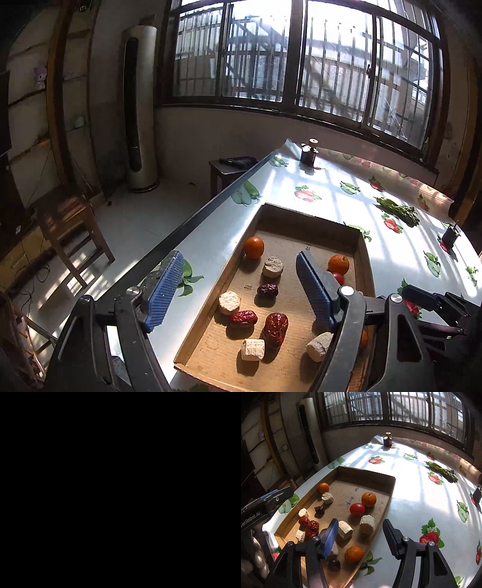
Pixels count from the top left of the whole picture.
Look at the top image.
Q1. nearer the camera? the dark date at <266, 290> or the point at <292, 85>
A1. The dark date at <266, 290>.

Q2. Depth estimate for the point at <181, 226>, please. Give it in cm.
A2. 31.0 cm.

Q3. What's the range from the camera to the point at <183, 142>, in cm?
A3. 167.6 cm.

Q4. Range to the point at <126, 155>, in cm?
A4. 158.7 cm.

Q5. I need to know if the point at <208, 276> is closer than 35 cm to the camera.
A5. Yes.

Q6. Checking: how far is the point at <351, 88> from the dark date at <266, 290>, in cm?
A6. 148.3 cm.

